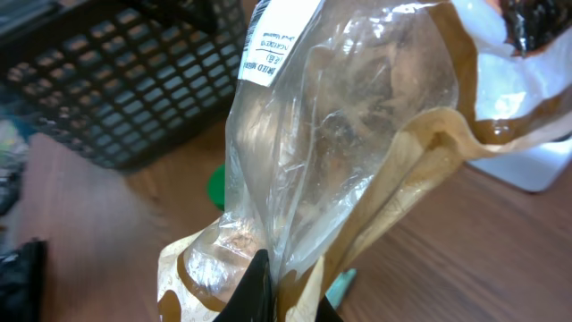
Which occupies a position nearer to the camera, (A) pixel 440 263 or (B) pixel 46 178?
(A) pixel 440 263

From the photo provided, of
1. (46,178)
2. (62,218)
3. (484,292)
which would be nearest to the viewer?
(484,292)

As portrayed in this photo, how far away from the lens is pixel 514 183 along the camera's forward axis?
1.099ft

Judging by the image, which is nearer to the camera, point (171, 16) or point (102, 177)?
point (171, 16)

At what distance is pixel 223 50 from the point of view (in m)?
0.480

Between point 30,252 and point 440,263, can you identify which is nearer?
point 440,263

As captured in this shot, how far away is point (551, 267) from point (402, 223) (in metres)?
0.140

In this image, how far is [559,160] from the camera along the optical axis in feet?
0.946

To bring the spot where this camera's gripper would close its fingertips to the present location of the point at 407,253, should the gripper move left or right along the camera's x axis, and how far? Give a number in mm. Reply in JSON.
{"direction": "right", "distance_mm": 141}

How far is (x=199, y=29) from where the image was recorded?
0.434 metres

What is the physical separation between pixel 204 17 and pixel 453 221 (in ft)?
1.424

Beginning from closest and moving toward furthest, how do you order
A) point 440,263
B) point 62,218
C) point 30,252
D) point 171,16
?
1. point 440,263
2. point 171,16
3. point 30,252
4. point 62,218

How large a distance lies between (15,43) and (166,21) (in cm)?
17.3

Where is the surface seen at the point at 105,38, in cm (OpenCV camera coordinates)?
(-23.6, -16.1, 37.9)

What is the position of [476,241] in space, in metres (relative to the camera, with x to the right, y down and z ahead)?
(0.212, 0.090, 0.315)

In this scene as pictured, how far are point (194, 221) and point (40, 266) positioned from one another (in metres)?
0.268

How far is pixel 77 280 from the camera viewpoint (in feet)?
1.403

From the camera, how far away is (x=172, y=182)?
502 millimetres

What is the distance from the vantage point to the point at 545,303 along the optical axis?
0.267m

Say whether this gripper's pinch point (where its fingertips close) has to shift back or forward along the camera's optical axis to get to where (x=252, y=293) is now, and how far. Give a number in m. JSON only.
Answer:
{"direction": "back", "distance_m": 0.029}

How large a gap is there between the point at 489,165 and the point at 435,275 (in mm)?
150

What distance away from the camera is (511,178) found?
13.09 inches

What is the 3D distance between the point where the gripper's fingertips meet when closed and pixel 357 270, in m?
0.266

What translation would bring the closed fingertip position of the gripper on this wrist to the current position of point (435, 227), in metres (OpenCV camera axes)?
(0.178, 0.044, 0.241)

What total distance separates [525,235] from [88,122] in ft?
1.929

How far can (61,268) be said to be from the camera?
17.74 inches

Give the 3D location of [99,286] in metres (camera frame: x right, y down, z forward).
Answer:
(-0.263, 0.181, 0.410)
